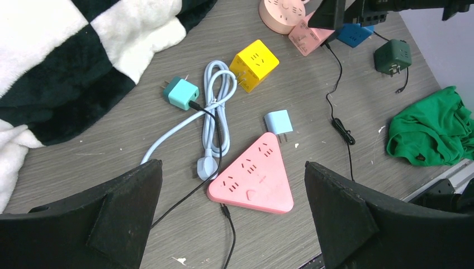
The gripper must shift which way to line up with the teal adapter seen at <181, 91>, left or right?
left

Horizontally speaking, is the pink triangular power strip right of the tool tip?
Yes

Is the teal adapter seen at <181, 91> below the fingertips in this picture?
No

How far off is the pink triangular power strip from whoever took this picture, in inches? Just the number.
14.8

